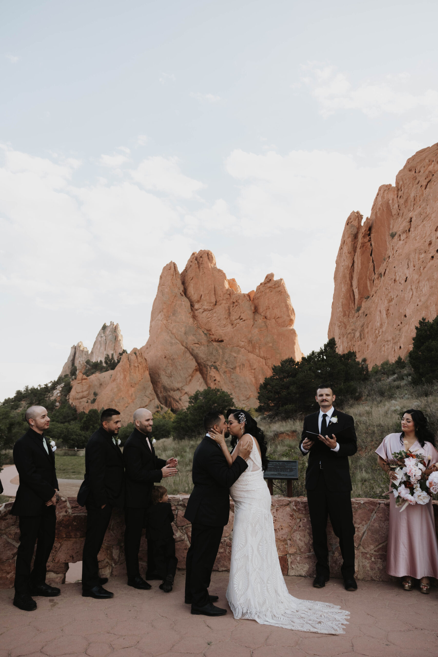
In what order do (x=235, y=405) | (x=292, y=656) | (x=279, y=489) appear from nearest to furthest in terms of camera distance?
(x=292, y=656) < (x=279, y=489) < (x=235, y=405)

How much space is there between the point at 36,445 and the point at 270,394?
19.0 m

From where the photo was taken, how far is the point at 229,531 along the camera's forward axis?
4938 millimetres

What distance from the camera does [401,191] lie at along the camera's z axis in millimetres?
38156

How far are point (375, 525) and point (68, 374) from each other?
76.4 m

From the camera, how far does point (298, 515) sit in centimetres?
493

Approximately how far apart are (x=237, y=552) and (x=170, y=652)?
1.02 metres

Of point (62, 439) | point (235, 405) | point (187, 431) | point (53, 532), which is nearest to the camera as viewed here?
point (53, 532)

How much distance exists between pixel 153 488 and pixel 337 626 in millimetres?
2212

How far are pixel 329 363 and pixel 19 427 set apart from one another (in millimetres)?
20065

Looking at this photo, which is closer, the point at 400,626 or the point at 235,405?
the point at 400,626

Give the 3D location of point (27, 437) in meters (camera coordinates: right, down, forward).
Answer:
(-1.92, 1.09, 4.29)

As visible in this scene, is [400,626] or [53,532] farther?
[53,532]

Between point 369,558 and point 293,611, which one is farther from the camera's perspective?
point 369,558

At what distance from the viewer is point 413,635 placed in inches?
132

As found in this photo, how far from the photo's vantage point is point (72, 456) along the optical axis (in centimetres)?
2927

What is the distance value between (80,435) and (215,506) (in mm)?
32010

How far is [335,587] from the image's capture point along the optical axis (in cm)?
451

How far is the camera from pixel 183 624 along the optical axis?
3531mm

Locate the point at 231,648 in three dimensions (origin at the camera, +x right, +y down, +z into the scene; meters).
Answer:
(0.09, 2.33, 3.11)

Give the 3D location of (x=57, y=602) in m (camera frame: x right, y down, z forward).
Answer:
(-1.53, 2.60, 4.05)

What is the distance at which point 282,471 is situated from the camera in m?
5.44

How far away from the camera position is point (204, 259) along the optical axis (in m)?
57.7
